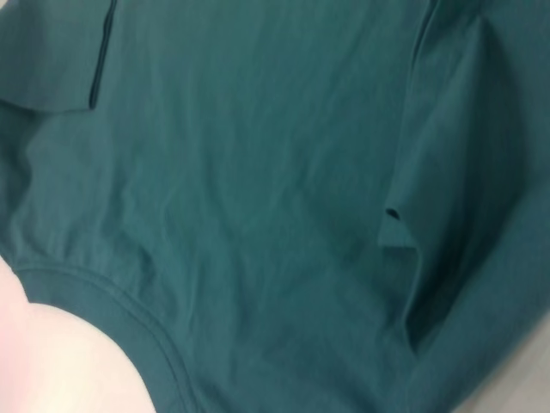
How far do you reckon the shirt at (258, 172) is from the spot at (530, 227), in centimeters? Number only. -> 13.0
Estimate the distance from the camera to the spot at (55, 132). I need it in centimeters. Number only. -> 37.5
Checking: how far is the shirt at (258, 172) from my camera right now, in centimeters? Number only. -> 26.9
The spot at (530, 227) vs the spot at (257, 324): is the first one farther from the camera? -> no
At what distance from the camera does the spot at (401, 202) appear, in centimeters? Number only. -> 21.0
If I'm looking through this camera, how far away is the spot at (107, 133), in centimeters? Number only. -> 34.2
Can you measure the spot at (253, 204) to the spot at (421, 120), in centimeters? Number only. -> 9.2
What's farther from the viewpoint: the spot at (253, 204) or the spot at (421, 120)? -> spot at (253, 204)
